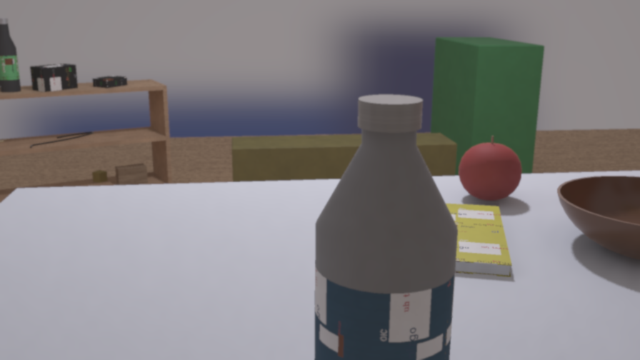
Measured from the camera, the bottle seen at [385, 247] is 291 millimetres away.
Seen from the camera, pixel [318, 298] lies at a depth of 322 millimetres.
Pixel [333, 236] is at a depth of 303 millimetres.
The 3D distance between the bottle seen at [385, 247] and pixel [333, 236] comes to 26 millimetres.
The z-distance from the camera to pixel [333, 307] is 310 millimetres.
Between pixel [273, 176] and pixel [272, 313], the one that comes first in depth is pixel [272, 313].
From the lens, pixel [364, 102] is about 299 millimetres away.
